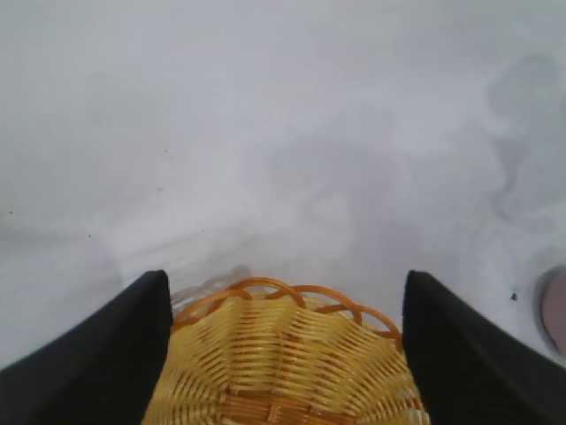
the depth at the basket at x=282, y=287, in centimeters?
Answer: 24.0 centimeters
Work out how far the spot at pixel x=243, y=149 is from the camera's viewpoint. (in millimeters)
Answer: 278 millimeters
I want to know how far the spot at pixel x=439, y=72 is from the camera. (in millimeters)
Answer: 350 millimeters
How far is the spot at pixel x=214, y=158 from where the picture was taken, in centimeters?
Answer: 27.0 centimeters
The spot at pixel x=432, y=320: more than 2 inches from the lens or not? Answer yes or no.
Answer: yes
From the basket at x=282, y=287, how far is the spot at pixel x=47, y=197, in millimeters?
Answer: 128 millimeters
